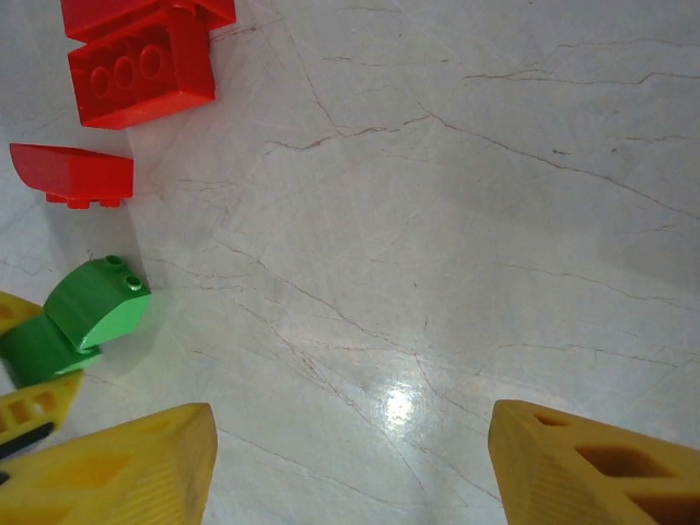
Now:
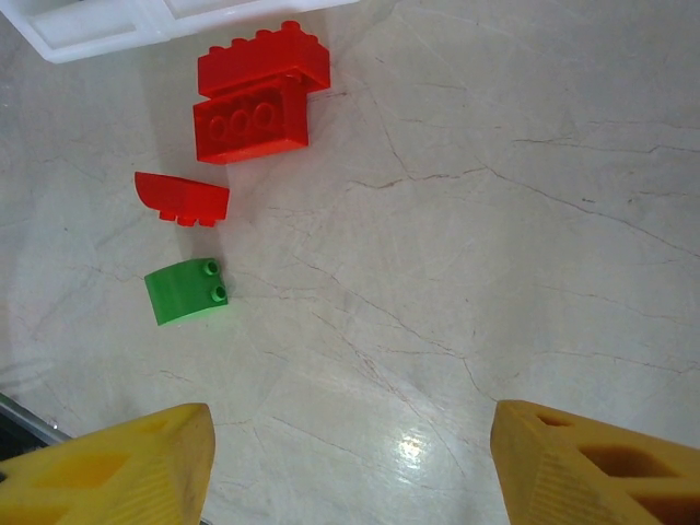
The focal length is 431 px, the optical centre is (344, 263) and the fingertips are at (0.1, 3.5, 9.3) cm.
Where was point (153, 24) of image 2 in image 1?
out of view
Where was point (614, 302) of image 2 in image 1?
[594, 282]
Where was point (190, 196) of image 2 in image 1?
[82, 171]
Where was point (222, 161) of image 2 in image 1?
[116, 125]
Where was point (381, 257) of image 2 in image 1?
[312, 235]
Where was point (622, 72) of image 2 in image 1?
out of view
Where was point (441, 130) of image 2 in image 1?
[374, 69]
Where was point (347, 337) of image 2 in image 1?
[280, 332]
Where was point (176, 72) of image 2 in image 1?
[55, 14]
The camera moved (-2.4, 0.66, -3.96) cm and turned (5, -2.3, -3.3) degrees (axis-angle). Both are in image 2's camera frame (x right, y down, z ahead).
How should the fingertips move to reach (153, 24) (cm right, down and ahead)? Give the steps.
Same point in image 1: out of view, so can't triangulate
Estimated depth ≈ 23.2 cm
Right of the camera ≈ -10.4 cm
Down from the camera ≈ -13.0 cm
Offset = (right, down, depth) - fingertips = (-10.4, -13.0, 23.2) - (0.1, 3.5, 9.3) = (-10.5, -16.5, 13.9) cm
Between the fingers? no
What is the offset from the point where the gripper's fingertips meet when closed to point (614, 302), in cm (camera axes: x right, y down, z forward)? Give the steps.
Same point in image 1: (594, 282)
Lens distortion: small
Corrected for the turn = (594, 282) rotated by (-5, 2.3, 3.3) degrees = (617, 336)
Parallax in y = 336 - 302 = 34 px
Pixels from centre = 336 - 263 = 73 px
Depth = (focal length · move down - pixels from centre · move ahead) / parallax = (431 · 0.66 - 73 · (-3.96)) / 34 = (284.46 - (-289.08)) / 34 = 573.54 / 34 = 16.9 cm
Right of the camera = (x - centre x) · depth / focal length = (614 - 344) · 16.9 / 431 = 10.6 cm
Down from the camera = (y - centre y) · depth / focal length = (302 - 263) · 16.9 / 431 = 1.5 cm
Offset = (right, down, depth) - fingertips = (10.6, 1.5, 16.9) - (0.1, 3.5, 9.3) = (10.5, -2.0, 7.6) cm
Between the fingers? no
